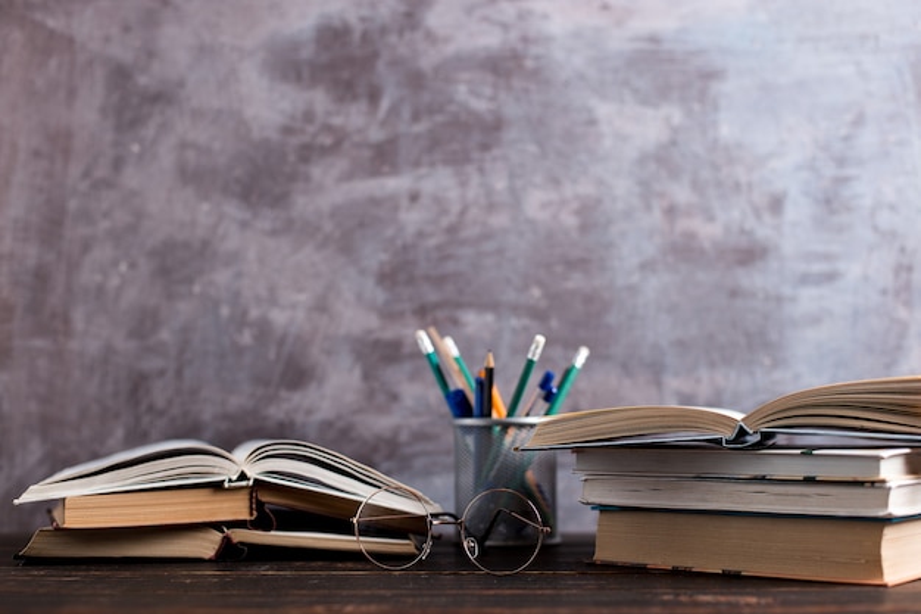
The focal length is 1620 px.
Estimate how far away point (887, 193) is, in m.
1.38
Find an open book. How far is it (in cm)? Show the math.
Position in the image: (208, 474)
Edge pixels: (13, 501), (431, 501)
Apparent span = 431 - 13 = 418 px
True span ≈ 28.7 cm
Distance = focal length · true span / apparent span = 1620 · 28.7 / 418 = 111.2 cm
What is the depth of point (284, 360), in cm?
136.1
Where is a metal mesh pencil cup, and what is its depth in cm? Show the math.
Position in the image: (505, 468)
Edge pixels: (462, 418), (558, 541)
Apparent span = √((558 - 462)² + (541 - 418)²) = 156 px
True span ≈ 11.6 cm
Distance = focal length · true span / apparent span = 1620 · 11.6 / 156 = 120.5 cm
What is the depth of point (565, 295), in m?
1.37
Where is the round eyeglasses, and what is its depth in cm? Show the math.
Position in the image: (480, 529)
Edge pixels: (352, 523), (549, 532)
Apparent span = √((549 - 352)² + (532 - 523)²) = 197 px
True span ≈ 14.1 cm
Distance = focal length · true span / apparent span = 1620 · 14.1 / 197 = 115.9 cm
